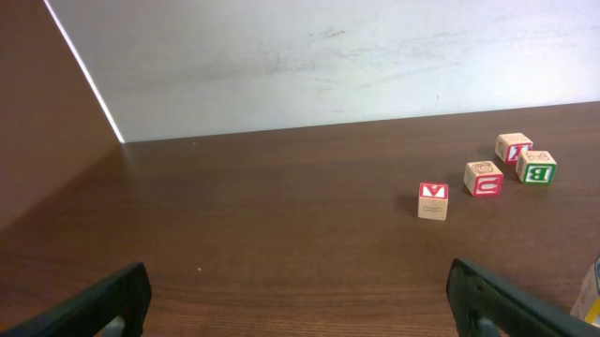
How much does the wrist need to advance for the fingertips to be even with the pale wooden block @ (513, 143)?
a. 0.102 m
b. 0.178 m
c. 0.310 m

c

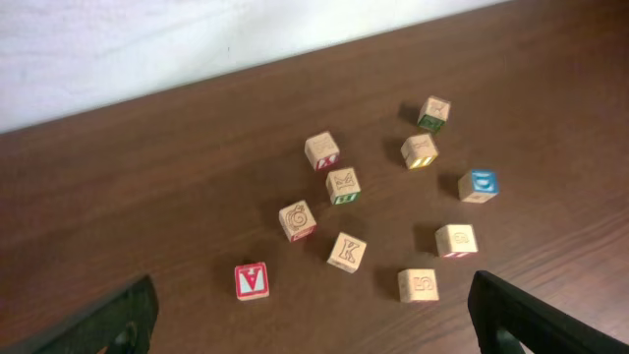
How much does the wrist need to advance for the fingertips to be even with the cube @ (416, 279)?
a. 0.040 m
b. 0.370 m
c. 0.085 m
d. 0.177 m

d

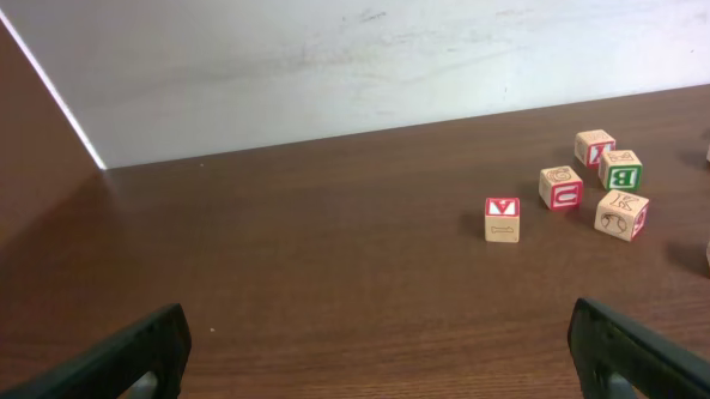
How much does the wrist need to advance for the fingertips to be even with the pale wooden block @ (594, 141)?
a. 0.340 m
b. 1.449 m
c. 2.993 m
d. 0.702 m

a

